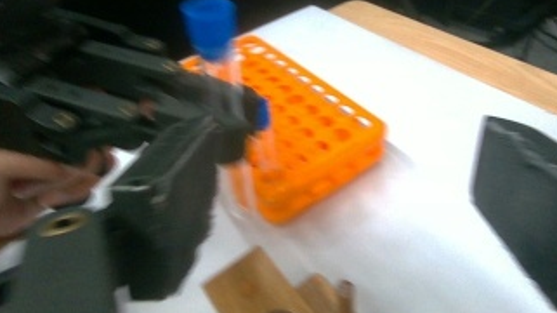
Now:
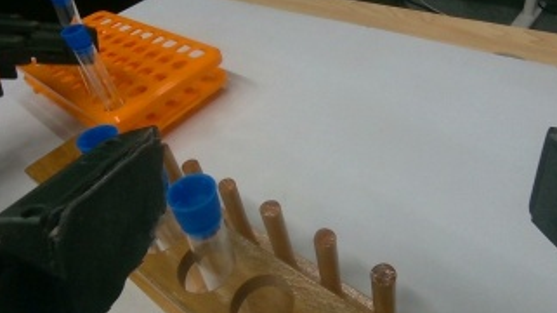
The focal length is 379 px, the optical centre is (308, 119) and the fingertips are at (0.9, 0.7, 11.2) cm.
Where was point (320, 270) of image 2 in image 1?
out of view
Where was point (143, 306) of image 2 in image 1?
out of view
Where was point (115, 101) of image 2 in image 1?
[274, 169]
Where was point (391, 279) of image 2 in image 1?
out of view
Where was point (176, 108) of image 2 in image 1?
[330, 183]
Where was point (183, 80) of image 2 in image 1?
[346, 155]
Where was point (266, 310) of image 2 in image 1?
out of view
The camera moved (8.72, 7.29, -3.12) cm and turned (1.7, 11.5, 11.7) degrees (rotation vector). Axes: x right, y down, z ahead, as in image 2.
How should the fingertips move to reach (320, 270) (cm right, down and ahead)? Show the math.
Same point in image 1: out of view, so can't triangulate
Estimated depth ≈ 17.3 cm
Right of the camera = (x − centre x) × depth / focal length = (320 − 308) × 17.3 / 379 = 0.5 cm
Down from the camera = (y − centre y) × depth / focal length = (270 − 119) × 17.3 / 379 = 6.9 cm
Offset = (right, down, depth) − fingertips = (0.5, 6.9, 17.3) − (0.9, 0.7, 11.2) = (-0.4, 6.2, 6.1) cm
If I closed now, would that point be between the fingertips? no
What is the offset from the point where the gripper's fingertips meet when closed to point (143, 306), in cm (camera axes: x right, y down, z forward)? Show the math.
Same point in image 1: out of view, so can't triangulate
Estimated depth ≈ 22.9 cm
Right of the camera ≈ -10.1 cm
Down from the camera ≈ 11.4 cm
Offset = (right, down, depth) − fingertips = (-10.1, 11.4, 22.9) − (0.9, 0.7, 11.2) = (-11.0, 10.7, 11.7) cm
If I closed now, would that point be between the fingertips? no
